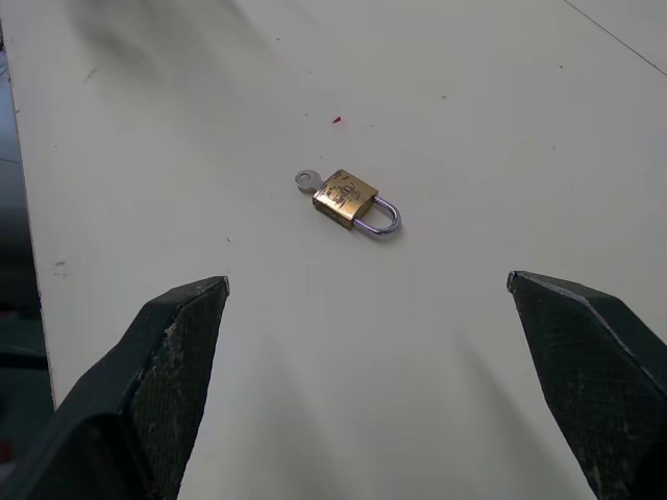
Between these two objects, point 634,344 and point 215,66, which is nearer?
point 634,344

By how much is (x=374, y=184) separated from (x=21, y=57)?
0.23 meters

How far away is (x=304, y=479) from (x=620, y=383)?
0.310 feet

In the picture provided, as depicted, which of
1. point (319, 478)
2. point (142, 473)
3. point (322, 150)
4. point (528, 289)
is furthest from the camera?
point (322, 150)

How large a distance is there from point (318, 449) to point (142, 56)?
9.66 inches

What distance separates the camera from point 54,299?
0.17 m

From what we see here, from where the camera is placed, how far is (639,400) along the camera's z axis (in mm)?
60

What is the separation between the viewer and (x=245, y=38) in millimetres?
263

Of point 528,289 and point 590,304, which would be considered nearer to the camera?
point 590,304

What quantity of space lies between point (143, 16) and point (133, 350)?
28.4 centimetres

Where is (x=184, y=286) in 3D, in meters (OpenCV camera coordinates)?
(-0.033, 0.009, 0.093)

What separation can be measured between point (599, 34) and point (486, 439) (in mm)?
294

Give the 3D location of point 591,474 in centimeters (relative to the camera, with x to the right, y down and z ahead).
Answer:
(4.6, 4.0, 7.1)

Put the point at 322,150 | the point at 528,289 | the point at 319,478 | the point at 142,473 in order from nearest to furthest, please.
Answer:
the point at 142,473, the point at 528,289, the point at 319,478, the point at 322,150

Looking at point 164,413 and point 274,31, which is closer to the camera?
point 164,413

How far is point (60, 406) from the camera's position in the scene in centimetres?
5.7

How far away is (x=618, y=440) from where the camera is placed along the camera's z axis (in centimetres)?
6.4

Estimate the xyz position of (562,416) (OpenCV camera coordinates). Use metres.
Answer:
(0.046, 0.033, 0.080)

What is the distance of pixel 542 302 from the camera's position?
0.09m

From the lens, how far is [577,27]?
28.2 centimetres

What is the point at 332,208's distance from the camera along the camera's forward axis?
0.19 m

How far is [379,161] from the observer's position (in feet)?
0.70

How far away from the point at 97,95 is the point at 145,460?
0.23 m
